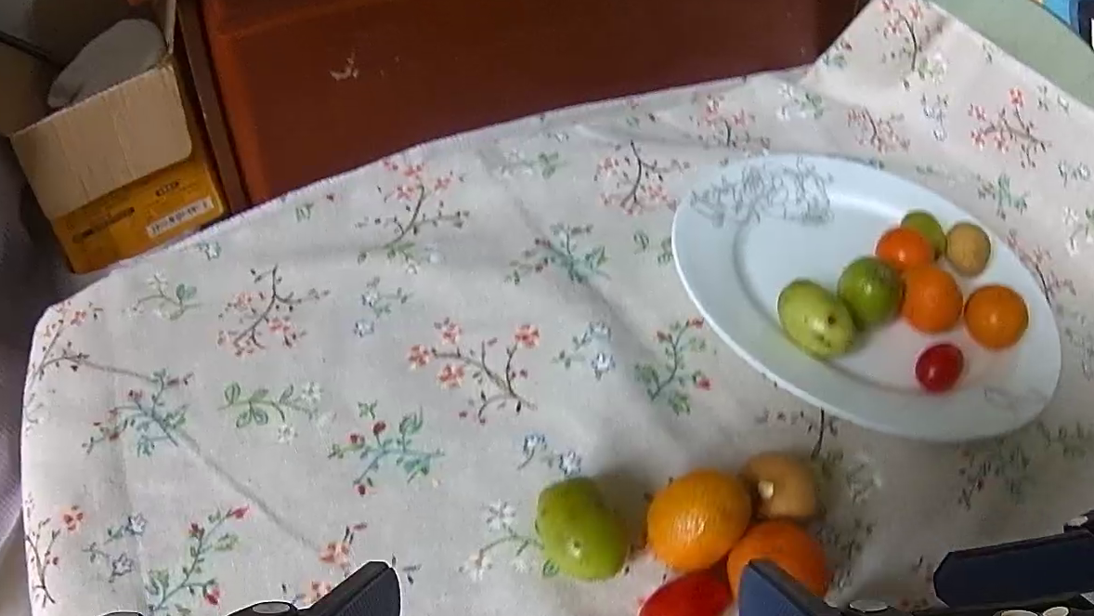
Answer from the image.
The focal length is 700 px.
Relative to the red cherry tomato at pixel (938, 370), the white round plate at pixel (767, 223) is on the left in the image.
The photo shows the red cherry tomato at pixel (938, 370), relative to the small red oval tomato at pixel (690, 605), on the right.
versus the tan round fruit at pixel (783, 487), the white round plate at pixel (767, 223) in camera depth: farther
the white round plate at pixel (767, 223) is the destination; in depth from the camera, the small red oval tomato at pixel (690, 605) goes farther
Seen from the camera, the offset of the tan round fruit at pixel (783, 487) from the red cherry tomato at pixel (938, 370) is 0.084 m to the left, 0.041 m down and 0.043 m back.
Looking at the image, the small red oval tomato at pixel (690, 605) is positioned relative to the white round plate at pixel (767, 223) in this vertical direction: down.
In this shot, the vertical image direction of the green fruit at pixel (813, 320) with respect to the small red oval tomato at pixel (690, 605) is up.
